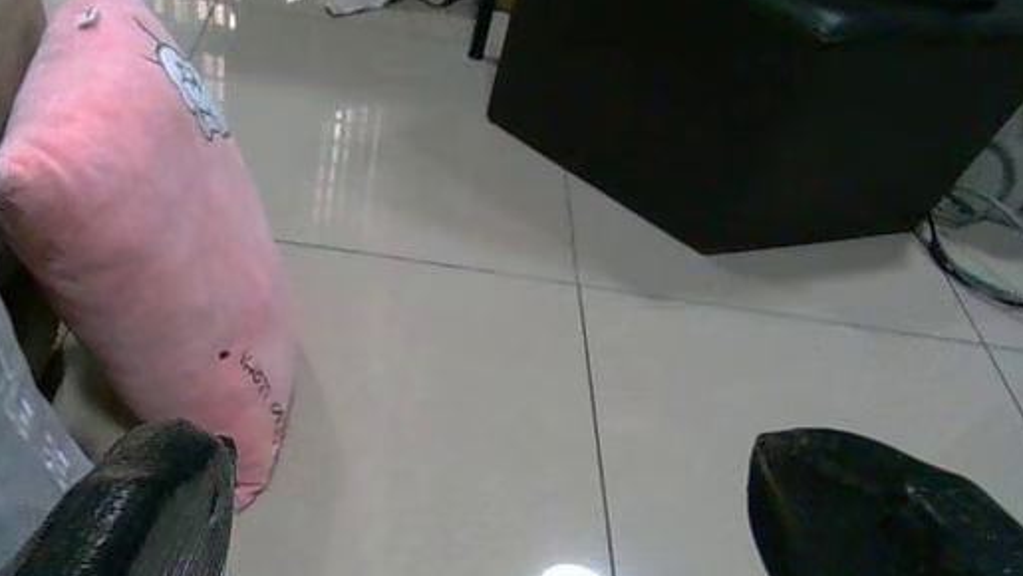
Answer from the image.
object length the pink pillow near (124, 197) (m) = 0.33
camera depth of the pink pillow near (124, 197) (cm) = 49
